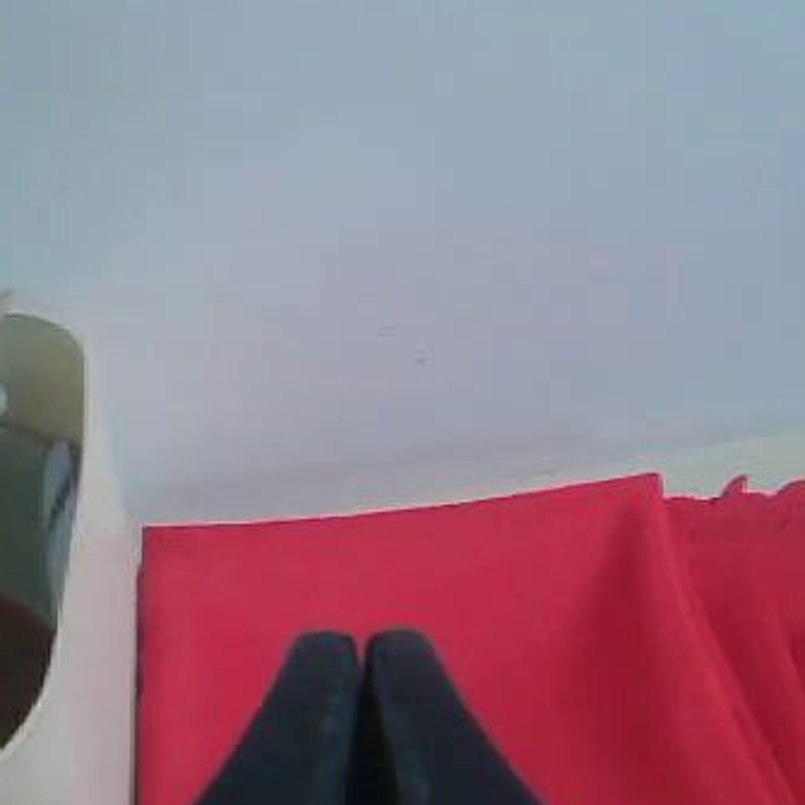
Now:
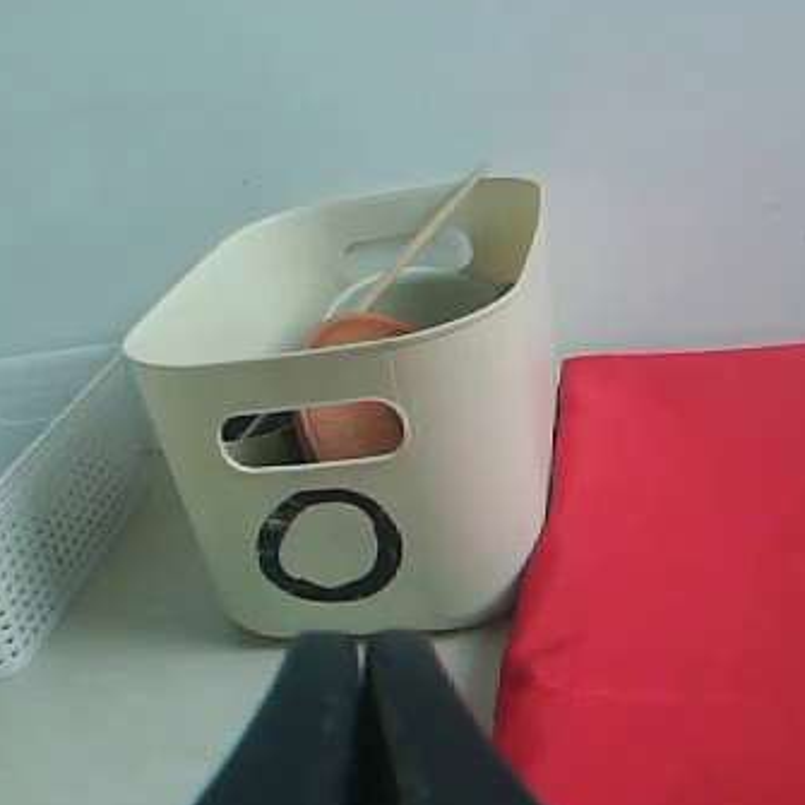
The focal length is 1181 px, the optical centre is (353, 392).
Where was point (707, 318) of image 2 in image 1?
[313, 444]
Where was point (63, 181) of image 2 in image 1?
out of view
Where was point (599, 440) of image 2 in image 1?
[192, 680]
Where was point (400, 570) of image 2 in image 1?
out of view
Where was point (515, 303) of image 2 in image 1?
[50, 701]
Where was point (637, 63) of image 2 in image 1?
[206, 168]
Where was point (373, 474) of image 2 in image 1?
out of view
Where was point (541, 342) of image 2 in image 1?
[104, 617]
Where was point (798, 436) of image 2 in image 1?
hidden
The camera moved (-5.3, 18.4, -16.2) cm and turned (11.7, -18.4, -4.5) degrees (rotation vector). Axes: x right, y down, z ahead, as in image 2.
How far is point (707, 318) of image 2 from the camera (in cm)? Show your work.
In image 1: (313, 444)
Lens distortion: small
With the camera's turn undone = (313, 444) rotated by (-11.7, 18.4, 4.5) degrees = (693, 713)
Parallax in y = 713 - 318 = 395 px
Pixels from centre = 713 - 392 = 321 px
Depth = (focal length · move down - pixels from centre · move ahead) / parallax = (1181 · 18.4 - 321 · (-16.2)) / 395 = (21730.4 - (-5200.2)) / 395 = 26930.6 / 395 = 68.2 cm
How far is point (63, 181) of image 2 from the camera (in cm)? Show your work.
In image 1: out of view, so can't triangulate
Depth by eye ≈ 71.7 cm
